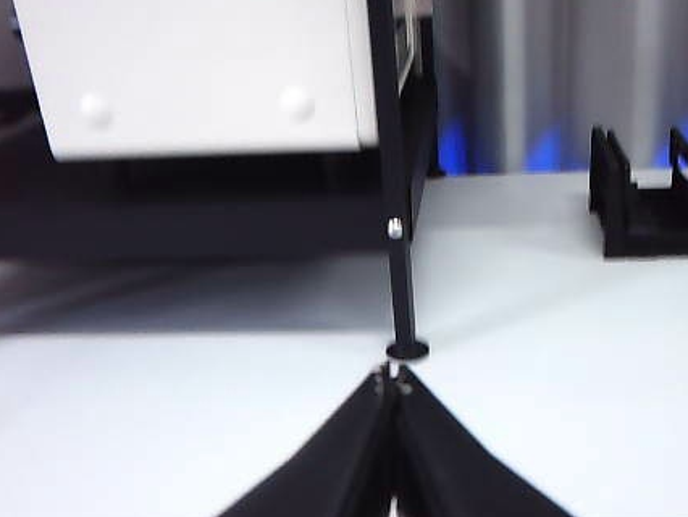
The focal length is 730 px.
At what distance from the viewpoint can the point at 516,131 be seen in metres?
0.776

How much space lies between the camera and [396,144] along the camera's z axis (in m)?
0.427

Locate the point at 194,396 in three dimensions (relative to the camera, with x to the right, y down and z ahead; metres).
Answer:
(-0.094, 0.087, 0.475)

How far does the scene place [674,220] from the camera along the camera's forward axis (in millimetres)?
585

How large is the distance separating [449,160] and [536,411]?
46.3cm

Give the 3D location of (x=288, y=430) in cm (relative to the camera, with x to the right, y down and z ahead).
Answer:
(-3.2, 10.0, 43.2)

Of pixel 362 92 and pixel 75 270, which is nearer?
pixel 362 92

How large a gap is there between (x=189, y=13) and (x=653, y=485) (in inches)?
13.79

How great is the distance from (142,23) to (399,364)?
0.259m

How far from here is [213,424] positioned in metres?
0.448

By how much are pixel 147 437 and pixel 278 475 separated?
1.236 ft

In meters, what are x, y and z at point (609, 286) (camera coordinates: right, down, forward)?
(0.199, 0.021, 0.540)

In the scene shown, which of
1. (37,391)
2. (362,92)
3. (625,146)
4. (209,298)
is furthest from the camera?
(625,146)

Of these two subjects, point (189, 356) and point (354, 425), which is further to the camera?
point (189, 356)

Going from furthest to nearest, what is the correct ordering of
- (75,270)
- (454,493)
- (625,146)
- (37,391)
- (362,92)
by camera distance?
(625,146) > (75,270) > (37,391) > (362,92) > (454,493)

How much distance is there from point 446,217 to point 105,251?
1.092 feet

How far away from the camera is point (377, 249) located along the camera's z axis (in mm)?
451

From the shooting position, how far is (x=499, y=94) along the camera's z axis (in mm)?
762

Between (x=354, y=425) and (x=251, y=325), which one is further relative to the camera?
(x=251, y=325)

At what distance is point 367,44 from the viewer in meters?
0.405

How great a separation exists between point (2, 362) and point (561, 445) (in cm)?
39.0

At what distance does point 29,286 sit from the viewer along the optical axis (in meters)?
0.656

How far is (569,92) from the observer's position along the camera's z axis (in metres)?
0.758
